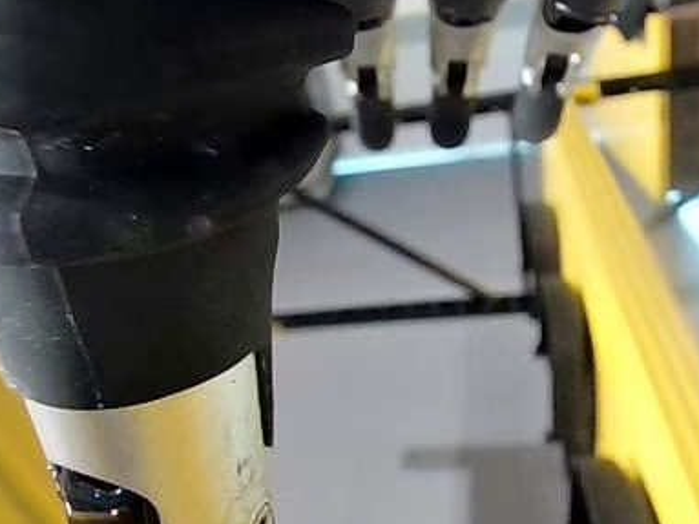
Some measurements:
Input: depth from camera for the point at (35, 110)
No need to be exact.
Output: The point at (35, 110) is at a depth of 44 mm.
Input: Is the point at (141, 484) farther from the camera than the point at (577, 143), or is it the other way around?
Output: Of the point at (141, 484) and the point at (577, 143), the more remote from the camera is the point at (577, 143).
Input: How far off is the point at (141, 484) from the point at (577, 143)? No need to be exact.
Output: The estimated distance from the point at (141, 484) to the point at (577, 143) is 756 mm.
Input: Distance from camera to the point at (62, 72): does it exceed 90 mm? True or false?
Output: False.
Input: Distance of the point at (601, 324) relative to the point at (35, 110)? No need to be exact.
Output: A straight line from the point at (35, 110) to the point at (601, 324) would be 552 mm long.
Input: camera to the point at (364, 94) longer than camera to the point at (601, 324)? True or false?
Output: False.
